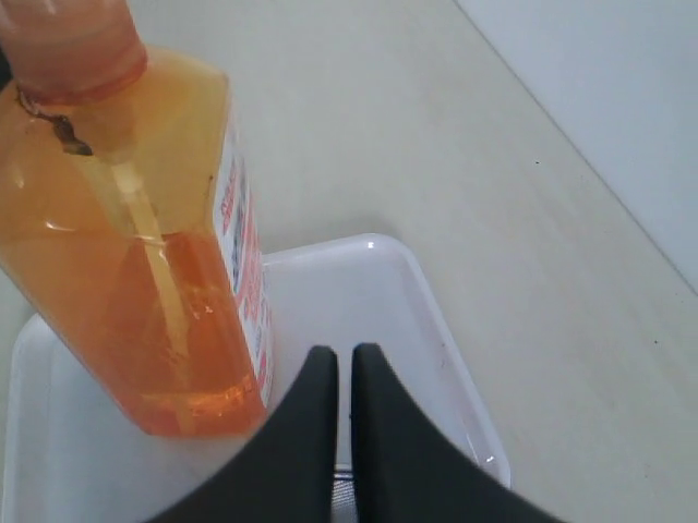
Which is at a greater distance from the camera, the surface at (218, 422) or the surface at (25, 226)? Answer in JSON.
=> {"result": "surface at (218, 422)"}
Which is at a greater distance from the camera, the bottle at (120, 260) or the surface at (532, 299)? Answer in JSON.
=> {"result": "surface at (532, 299)"}
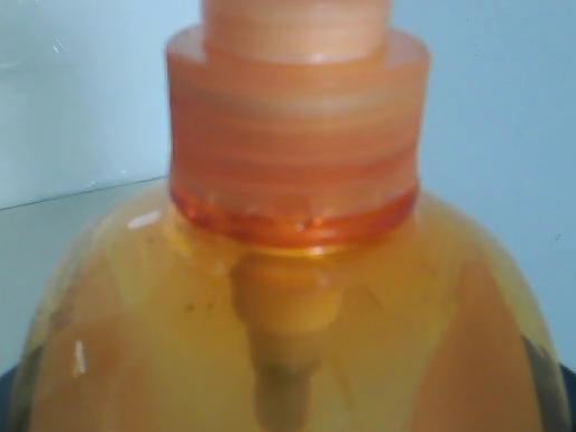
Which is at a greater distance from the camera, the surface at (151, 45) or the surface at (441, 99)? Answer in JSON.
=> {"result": "surface at (151, 45)"}
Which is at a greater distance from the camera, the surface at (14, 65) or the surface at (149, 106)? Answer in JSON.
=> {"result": "surface at (149, 106)"}
